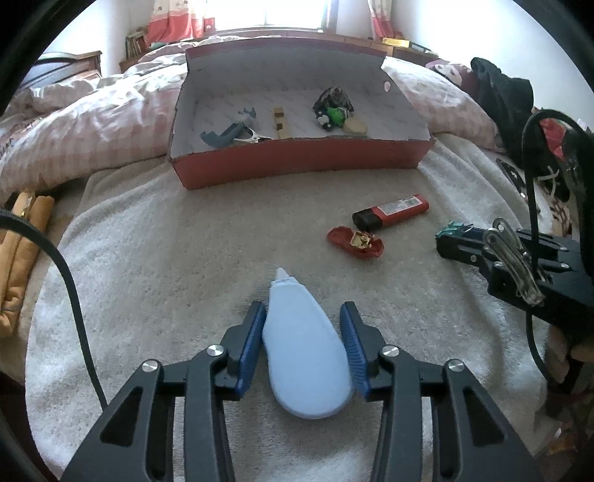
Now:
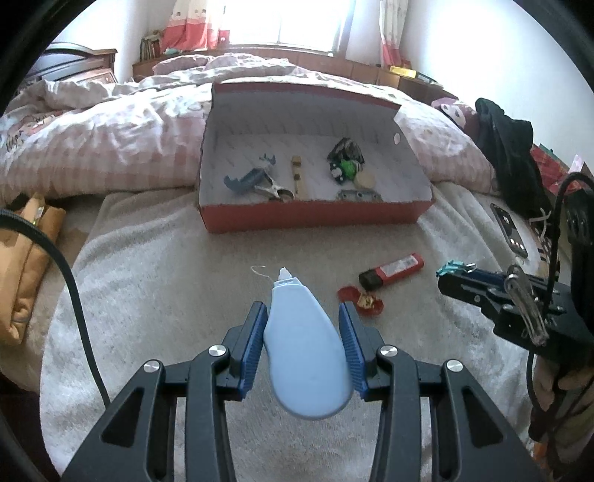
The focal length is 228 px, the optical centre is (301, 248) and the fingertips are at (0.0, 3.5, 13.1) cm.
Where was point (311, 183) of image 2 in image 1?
[295, 131]
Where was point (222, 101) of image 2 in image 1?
[197, 64]
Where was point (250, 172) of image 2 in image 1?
[230, 127]
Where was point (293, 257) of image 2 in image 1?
[275, 202]
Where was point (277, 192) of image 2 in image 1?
[257, 140]
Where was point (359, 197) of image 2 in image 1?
[349, 138]
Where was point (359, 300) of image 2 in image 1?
[352, 239]
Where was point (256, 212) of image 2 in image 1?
[230, 157]
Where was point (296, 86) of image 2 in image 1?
[272, 40]
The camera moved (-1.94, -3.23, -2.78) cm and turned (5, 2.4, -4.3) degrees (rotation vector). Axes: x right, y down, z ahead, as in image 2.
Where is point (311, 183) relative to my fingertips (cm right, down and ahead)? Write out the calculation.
In image 1: (295, 131)
Lens distortion: too large to triangulate
Depth: about 28.0 cm
Right of the camera: about 1.2 cm
Down from the camera: about -8.3 cm
From the fingertips = (right, down, depth) - fingertips = (1.2, -8.3, 28.0) - (0.0, 3.5, 13.1) = (1.2, -11.8, 14.9) cm
Between the fingers? no
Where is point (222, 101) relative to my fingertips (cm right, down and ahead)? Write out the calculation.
In image 1: (197, 64)
Lens distortion: too large to triangulate
Depth: about 23.5 cm
Right of the camera: about -10.2 cm
Down from the camera: about -19.0 cm
From the fingertips = (right, down, depth) - fingertips = (-10.2, -19.0, 23.5) - (0.0, 3.5, 13.1) = (-10.2, -22.5, 10.4) cm
Between the fingers? no
